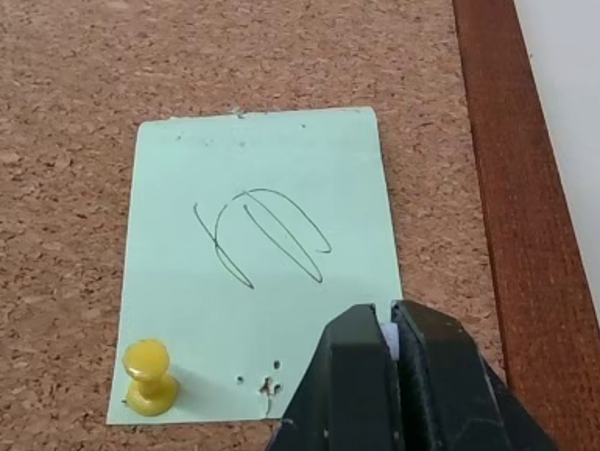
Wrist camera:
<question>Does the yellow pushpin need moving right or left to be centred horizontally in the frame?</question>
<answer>right</answer>
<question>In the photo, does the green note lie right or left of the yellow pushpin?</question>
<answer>right</answer>
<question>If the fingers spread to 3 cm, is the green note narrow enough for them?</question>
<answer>no</answer>
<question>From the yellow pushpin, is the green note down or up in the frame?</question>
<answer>up</answer>
